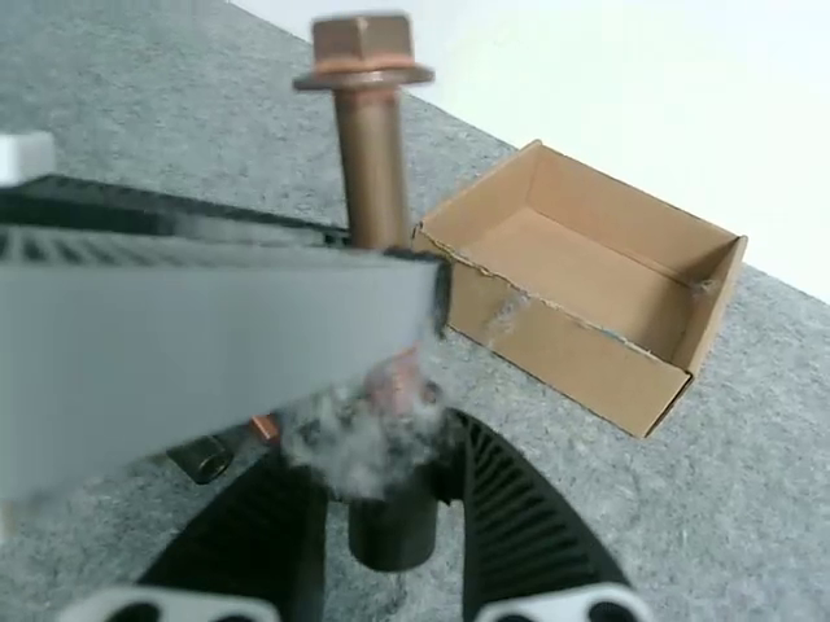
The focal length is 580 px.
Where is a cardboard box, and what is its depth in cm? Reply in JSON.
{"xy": [598, 285], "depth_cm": 37.1}
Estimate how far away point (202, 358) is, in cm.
5.7
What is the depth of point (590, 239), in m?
0.406
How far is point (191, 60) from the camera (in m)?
0.496
